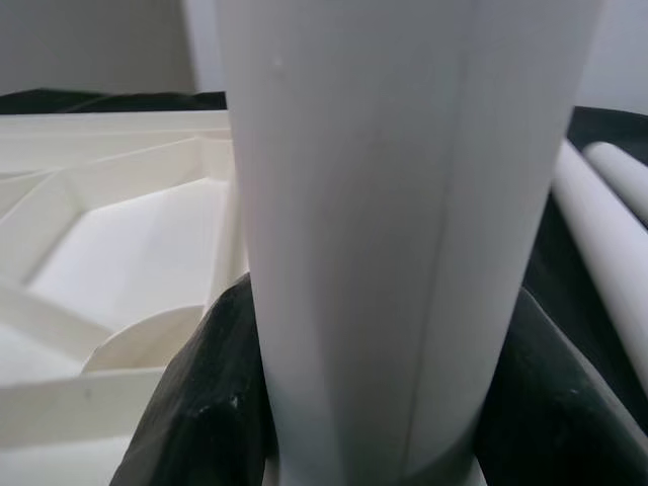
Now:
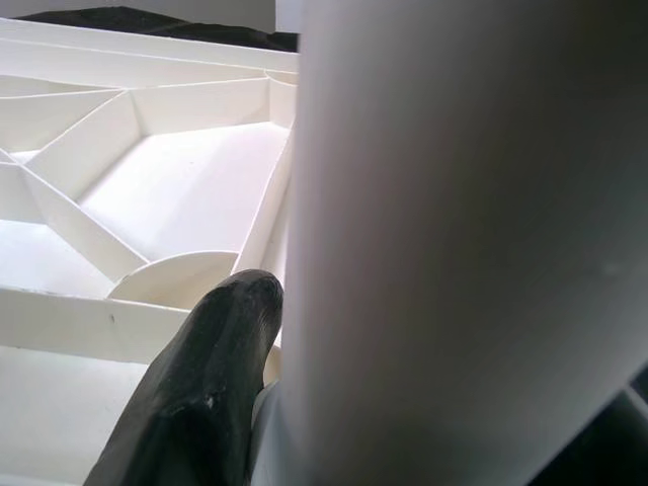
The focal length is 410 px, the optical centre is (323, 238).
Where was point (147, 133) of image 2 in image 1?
[84, 209]
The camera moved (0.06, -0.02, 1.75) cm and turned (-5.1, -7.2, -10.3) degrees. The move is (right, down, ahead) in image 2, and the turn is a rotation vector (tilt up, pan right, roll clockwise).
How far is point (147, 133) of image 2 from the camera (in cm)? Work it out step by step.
Same point in image 1: (84, 209)
Lens distortion: small
With the camera's turn undone = (84, 209) rotated by (5.1, 7.2, 10.3) degrees = (157, 139)
Shift in x = 157 - 147 = 10 px
Pixels from centre = 157 - 323 = -166 px
Depth = (focal length * move right - pixels from centre * move ahead) / shift = (410 * 0.06 - (-166) * 1.75) / 10 = (24.6 - (-290.5)) / 10 = 315.1 / 10 = 31.5 cm
